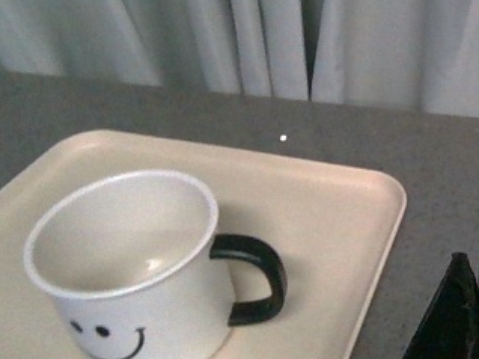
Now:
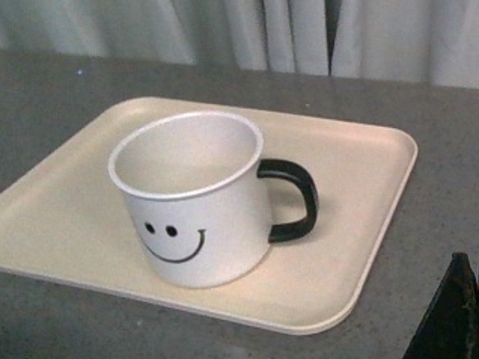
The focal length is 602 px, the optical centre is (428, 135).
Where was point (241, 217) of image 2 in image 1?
[191, 307]
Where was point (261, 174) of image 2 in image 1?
[215, 254]
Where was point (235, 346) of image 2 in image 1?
out of view
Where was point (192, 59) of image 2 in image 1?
[156, 79]
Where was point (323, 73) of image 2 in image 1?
[302, 97]
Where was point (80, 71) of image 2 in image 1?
[30, 94]
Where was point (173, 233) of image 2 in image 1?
[105, 333]
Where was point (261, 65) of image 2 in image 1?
[233, 87]
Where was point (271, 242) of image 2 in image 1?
[232, 325]
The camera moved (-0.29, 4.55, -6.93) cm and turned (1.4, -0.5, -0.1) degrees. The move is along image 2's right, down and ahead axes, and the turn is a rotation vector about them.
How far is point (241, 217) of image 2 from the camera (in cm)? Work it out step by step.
In image 1: (191, 307)
Lens distortion: small
Corrected for the turn = (191, 307) rotated by (-1.4, 0.5, 0.1) degrees = (195, 322)
Shift in y = 322 - 217 = 105 px
Pixels from centre = 322 - 135 = 187 px
Depth = (focal length * move down - pixels from centre * move ahead) / shift = (602 * 4.55 - 187 * (-6.93)) / 105 = (2739.1 - (-1295.91)) / 105 = 4035.01 / 105 = 38.4 cm
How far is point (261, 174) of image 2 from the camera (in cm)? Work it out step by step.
In image 1: (215, 254)
Lens distortion: small
Corrected for the turn = (215, 254) rotated by (-1.4, 0.5, 0.1) degrees = (220, 269)
Shift in y = 269 - 174 = 95 px
Pixels from centre = 269 - 135 = 134 px
Depth = (focal length * move down - pixels from centre * move ahead) / shift = (602 * 4.55 - 134 * (-6.93)) / 95 = (2739.1 - (-928.62)) / 95 = 3667.72 / 95 = 38.6 cm
